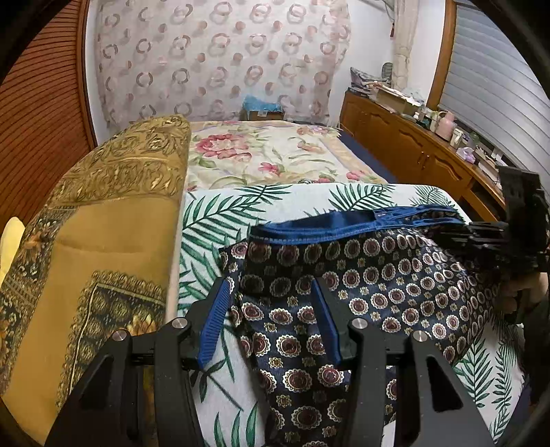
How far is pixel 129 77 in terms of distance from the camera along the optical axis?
117.6 centimetres

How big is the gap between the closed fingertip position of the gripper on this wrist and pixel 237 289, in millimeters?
29

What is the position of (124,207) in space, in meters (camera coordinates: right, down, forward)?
(-0.105, -0.017, 0.127)

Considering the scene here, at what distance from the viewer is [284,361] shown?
0.115 meters

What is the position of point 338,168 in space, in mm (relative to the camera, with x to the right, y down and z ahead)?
(309, -278, 881)

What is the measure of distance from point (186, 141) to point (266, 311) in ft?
0.560

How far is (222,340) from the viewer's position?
131 millimetres

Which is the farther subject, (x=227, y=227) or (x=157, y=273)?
(x=227, y=227)

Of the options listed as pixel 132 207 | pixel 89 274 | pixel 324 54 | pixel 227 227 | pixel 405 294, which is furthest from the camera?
pixel 324 54

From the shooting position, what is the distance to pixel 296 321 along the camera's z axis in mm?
136

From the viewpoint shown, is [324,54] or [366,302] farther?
[324,54]

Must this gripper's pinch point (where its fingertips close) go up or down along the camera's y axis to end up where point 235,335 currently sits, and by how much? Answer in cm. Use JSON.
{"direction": "down", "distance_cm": 3.8}

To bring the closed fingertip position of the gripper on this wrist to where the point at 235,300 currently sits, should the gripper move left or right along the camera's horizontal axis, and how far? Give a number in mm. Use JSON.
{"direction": "left", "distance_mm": 24}

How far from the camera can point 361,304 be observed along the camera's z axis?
5.68 inches

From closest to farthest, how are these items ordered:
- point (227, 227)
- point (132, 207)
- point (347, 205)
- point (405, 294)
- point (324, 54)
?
point (132, 207) → point (405, 294) → point (227, 227) → point (347, 205) → point (324, 54)

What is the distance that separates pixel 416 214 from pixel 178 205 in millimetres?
224

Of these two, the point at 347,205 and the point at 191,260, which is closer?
the point at 191,260

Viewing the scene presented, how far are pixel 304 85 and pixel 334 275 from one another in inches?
80.58

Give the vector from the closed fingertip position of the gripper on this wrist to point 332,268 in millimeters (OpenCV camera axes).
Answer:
(48, -6, 24)

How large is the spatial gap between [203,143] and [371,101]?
4.909ft

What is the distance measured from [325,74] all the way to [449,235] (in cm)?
205.8

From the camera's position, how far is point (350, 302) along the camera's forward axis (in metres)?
0.145

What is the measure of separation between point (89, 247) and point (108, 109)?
2.155 metres

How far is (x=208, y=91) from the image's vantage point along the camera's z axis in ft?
4.989

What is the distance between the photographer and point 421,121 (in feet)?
3.923

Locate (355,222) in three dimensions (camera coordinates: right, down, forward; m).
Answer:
(0.068, -0.006, 0.158)

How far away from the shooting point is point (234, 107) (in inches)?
65.97
